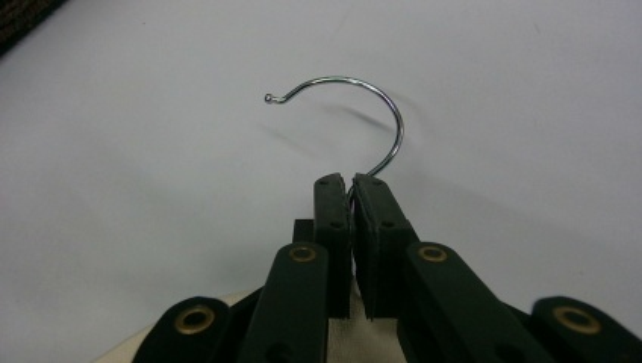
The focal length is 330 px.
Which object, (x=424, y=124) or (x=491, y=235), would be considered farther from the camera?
(x=424, y=124)

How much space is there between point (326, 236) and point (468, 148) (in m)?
0.082

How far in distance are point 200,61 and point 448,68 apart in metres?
0.127

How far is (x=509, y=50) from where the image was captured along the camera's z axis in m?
0.144

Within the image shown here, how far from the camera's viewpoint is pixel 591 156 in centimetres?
11.9

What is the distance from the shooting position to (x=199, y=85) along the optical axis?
17.1 cm

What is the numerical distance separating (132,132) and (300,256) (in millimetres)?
139

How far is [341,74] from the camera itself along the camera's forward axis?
156 millimetres

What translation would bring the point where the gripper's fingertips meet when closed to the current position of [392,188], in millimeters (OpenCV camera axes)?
(19, -4, 16)

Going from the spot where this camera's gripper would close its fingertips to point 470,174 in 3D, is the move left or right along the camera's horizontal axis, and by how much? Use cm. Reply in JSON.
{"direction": "right", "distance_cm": 4.8}

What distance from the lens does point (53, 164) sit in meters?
0.167

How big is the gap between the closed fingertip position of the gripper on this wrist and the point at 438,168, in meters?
0.042

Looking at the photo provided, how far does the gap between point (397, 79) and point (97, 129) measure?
0.155 m

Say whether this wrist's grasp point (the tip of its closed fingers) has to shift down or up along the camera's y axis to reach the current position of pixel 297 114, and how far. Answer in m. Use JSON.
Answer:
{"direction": "up", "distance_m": 0.037}

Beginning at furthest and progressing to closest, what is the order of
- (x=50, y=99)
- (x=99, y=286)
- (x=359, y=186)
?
(x=50, y=99) > (x=99, y=286) > (x=359, y=186)

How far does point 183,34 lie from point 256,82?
6.4cm

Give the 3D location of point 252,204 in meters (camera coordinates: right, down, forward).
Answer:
(-0.028, 0.010, 0.137)

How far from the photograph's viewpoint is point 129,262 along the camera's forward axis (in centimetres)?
13.7

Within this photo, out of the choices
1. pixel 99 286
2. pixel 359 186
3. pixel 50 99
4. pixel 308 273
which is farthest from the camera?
pixel 50 99

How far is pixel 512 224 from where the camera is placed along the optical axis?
0.377ft

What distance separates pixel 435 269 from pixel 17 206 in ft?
0.643

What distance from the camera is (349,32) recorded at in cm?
16.6

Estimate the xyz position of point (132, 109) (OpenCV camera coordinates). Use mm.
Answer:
(-99, -38, 173)

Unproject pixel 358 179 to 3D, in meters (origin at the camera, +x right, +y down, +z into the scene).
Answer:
(0.011, -0.001, 0.099)

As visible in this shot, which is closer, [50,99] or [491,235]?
[491,235]

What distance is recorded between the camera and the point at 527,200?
117mm

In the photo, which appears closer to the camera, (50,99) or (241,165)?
(241,165)
